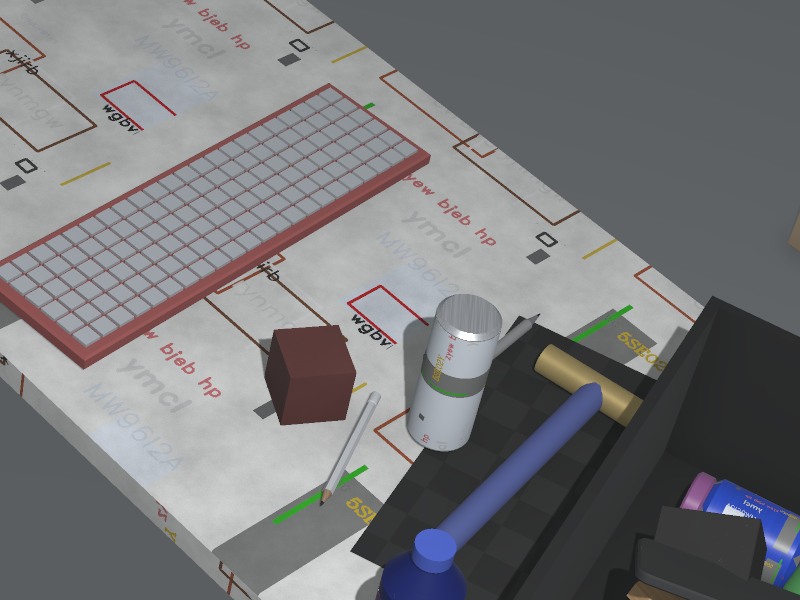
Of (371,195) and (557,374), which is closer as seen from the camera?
(557,374)

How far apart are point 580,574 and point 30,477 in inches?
50.04

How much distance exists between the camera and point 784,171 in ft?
11.99

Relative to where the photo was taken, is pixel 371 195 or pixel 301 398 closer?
pixel 301 398

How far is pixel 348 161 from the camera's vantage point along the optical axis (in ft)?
6.99

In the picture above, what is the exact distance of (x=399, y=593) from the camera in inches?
65.28

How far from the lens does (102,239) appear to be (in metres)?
1.99

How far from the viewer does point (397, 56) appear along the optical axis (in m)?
3.69

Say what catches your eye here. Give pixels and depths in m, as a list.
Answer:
- pencil (350, 446): 1.882 m
- hammer (544, 439): 1.903 m

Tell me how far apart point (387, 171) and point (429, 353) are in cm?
32.6

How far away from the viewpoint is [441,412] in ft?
6.14

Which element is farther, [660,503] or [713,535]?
[660,503]

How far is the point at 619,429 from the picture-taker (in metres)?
1.97

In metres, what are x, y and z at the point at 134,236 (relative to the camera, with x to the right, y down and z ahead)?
(-0.227, -0.054, 2.004)

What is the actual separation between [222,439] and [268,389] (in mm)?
71

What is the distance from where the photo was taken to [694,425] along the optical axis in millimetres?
1919

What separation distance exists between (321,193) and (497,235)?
0.540 feet

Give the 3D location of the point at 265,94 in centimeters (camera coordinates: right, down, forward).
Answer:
(-12.6, -19.3, 220.6)
